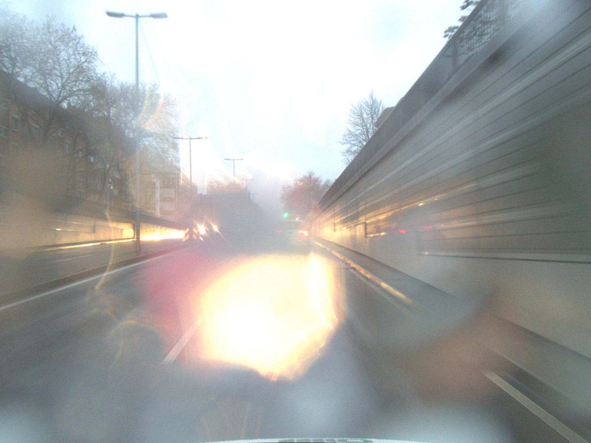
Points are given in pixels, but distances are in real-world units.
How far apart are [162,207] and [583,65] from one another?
32167 millimetres

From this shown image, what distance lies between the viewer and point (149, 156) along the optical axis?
69297 mm

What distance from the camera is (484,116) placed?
8813 mm

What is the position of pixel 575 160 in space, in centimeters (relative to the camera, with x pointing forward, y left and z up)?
(614, -288, 60)

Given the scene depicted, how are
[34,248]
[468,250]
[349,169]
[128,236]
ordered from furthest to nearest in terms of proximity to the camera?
1. [128,236]
2. [34,248]
3. [349,169]
4. [468,250]

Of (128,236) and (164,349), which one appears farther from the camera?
(128,236)

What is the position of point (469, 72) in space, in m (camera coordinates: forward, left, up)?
(9.26, -2.70, 2.21)

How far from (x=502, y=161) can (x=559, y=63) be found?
1.91 metres

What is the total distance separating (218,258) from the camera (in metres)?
48.3

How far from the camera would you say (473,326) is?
7745mm

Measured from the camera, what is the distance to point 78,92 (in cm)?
4938

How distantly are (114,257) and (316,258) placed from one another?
8.54m

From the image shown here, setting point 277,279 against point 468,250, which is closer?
point 468,250

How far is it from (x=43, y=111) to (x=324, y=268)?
2645 cm

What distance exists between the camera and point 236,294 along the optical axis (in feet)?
127

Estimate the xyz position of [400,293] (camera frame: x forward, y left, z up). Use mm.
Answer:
(11951, -2115, -1370)

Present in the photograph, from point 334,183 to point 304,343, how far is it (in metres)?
28.5

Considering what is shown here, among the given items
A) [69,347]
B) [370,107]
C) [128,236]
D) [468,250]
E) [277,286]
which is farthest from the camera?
[370,107]

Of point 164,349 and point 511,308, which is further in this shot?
point 511,308

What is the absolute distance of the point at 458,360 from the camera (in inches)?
258

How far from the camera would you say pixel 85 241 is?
138 ft

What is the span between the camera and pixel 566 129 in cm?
629

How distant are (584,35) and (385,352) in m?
3.82
